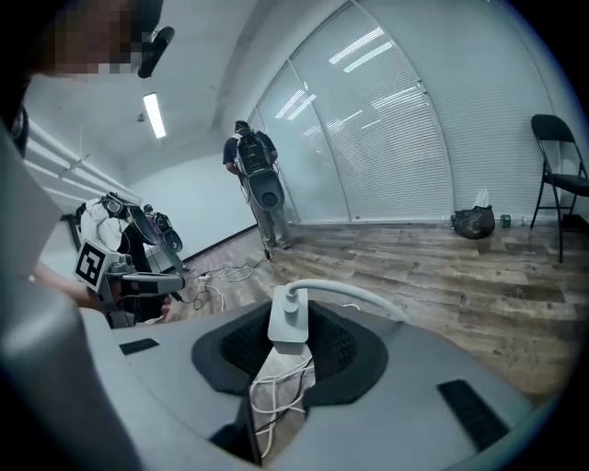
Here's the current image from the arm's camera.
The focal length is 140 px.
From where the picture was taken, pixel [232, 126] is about 2.91 m away.
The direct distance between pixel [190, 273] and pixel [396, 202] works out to 3.21 m.
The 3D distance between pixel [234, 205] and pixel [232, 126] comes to 2.20 m.
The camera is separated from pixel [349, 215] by 1.69 m.
